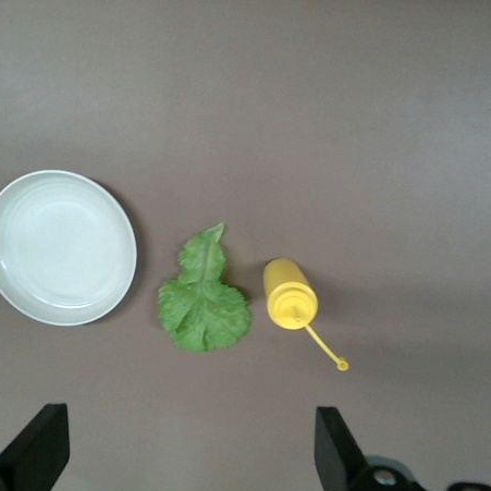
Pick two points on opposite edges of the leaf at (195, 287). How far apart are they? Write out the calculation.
Actual size: about 14.2 cm
Opposite edges: (184, 247), (214, 349)
Size in pixels = sqrt((214 - 184)^2 + (349 - 247)^2) = 106 px
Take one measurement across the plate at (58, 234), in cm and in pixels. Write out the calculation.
Actual size: about 19.8 cm
Opposite edges: (58, 171), (58, 324)
Size in pixels = 324 - 171 = 153 px
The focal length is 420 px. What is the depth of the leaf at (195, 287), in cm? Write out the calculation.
Distance from the camera = focal length * actual size / size in pixels = 420 * 14.2 / 106 = 56.3 cm
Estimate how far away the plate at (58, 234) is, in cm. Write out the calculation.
Distance from the camera = focal length * actual size / size in pixels = 420 * 19.8 / 153 = 54.4 cm
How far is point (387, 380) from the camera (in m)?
0.563
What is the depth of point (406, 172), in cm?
50.8
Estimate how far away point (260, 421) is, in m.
0.587
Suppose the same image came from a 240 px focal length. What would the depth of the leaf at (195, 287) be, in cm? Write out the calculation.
Distance from the camera = focal length * actual size / size in pixels = 240 * 14.2 / 106 = 32.2 cm
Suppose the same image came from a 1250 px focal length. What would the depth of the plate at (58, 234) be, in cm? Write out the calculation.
Distance from the camera = focal length * actual size / size in pixels = 1250 * 19.8 / 153 = 161.8 cm
